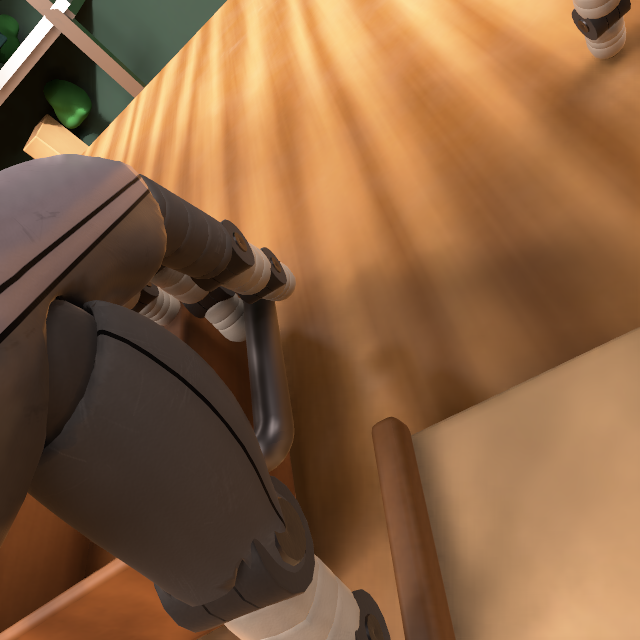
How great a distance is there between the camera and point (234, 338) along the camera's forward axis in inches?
8.11

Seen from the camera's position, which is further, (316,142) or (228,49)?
(228,49)

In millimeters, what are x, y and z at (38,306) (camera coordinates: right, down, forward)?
(-35, -2, 69)

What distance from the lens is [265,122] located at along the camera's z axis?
17.54 inches

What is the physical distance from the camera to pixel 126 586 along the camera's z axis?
163 millimetres

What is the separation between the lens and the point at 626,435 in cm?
13.6

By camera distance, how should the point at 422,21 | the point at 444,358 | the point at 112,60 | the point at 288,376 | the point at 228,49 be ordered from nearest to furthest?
the point at 444,358 < the point at 288,376 < the point at 422,21 < the point at 228,49 < the point at 112,60

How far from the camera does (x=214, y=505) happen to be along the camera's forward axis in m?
0.082

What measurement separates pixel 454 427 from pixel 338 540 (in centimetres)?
6.0

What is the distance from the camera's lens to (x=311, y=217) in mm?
320

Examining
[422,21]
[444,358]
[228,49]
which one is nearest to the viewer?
[444,358]

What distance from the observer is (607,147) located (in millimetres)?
206

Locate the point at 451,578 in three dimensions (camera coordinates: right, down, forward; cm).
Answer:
(3.4, 6.7, 14.5)

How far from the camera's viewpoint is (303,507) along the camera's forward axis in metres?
0.210

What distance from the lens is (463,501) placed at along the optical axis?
0.154 metres

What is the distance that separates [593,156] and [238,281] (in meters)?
0.140

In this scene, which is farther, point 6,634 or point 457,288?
point 457,288

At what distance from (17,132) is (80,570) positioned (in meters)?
3.087

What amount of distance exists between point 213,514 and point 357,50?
0.391 m

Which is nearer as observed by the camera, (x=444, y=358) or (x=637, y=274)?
(x=637, y=274)

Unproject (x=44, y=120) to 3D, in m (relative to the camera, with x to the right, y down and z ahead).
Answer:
(-1.277, -0.925, 2.610)

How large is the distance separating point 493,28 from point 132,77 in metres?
2.329

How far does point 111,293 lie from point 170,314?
0.121 m
